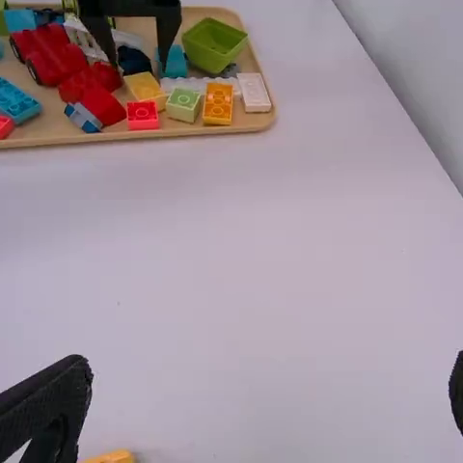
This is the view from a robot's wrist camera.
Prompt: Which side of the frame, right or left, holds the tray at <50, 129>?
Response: Left.

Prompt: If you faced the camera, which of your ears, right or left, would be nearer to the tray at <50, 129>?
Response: Right.

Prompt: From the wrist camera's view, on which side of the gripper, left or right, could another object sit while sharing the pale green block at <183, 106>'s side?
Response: Left.

